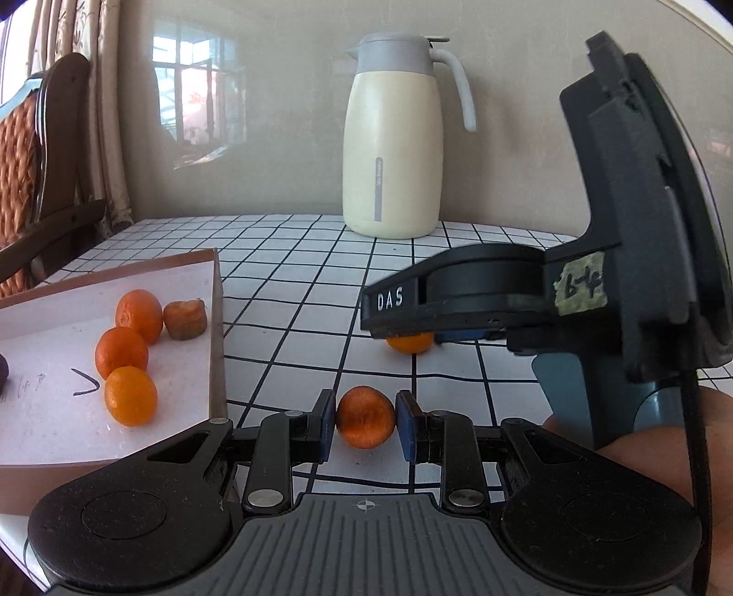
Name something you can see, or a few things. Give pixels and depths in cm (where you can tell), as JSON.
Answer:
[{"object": "peeled fruit", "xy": [365, 423], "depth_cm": 13.1}, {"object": "box", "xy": [216, 330]}]

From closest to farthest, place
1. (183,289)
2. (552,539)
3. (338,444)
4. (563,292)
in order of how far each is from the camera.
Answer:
(552,539) → (563,292) → (338,444) → (183,289)

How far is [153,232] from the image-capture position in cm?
47.6

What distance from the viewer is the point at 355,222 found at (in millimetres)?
428

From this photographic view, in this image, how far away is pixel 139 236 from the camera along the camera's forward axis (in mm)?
468

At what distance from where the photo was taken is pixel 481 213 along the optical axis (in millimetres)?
522

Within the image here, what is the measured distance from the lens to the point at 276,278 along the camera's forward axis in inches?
13.02

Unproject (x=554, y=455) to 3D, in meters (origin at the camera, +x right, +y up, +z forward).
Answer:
(0.049, -0.036, 0.075)

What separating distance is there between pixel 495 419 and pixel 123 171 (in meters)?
0.756

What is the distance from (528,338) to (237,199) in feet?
1.891

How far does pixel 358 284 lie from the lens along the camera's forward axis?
31.9cm

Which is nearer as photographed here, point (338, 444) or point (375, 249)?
point (338, 444)

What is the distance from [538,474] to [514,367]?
6.58 inches

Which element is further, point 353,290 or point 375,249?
point 375,249

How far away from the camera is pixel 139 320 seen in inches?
7.94

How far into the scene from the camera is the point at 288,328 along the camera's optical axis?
0.840 feet

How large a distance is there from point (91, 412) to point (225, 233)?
34.7 centimetres

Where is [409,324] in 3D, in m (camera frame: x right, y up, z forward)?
(0.014, -0.002, 0.115)
